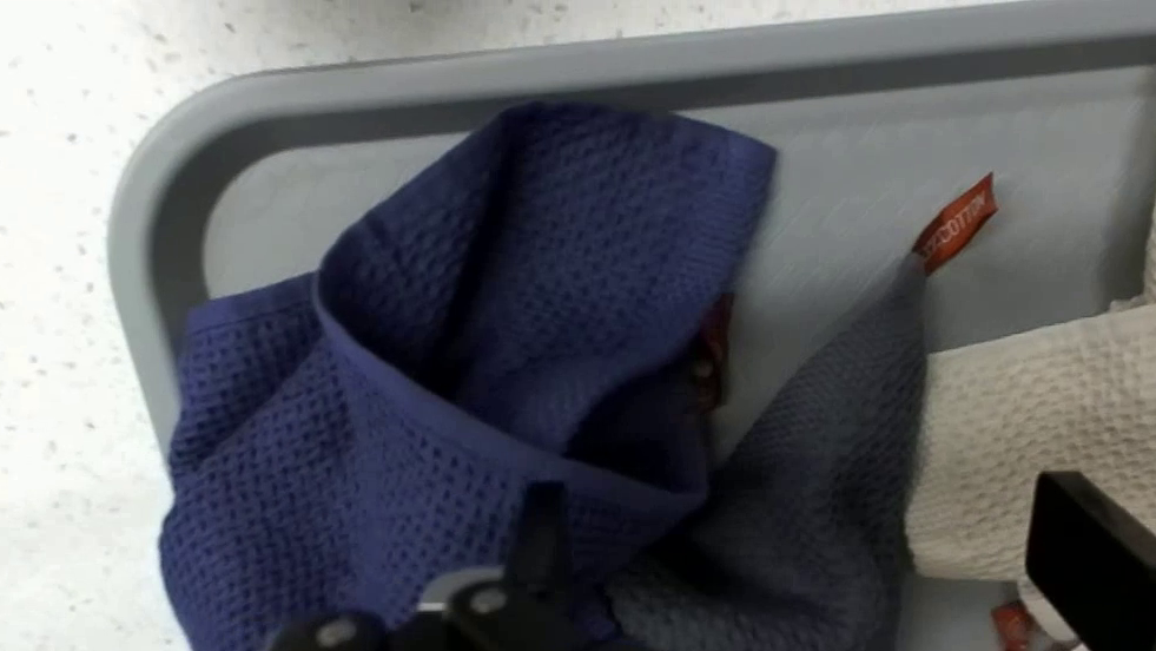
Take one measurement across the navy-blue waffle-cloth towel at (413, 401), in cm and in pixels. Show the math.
Real span ≈ 17.2 cm
Edge pixels: (175, 496), (733, 276)
Apparent span = √((733 − 175)² + (496 − 276)²) = 600 px
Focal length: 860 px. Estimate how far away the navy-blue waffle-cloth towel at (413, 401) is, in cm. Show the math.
Distance = focal length × real span ÷ apparent span = 860 × 17.2 ÷ 600 = 24.7 cm
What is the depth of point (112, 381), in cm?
26.8
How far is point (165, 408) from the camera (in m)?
0.255
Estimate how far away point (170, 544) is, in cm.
24.1
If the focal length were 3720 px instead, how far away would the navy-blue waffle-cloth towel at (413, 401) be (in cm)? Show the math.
Distance = focal length × real span ÷ apparent span = 3720 × 17.2 ÷ 600 = 106.6 cm
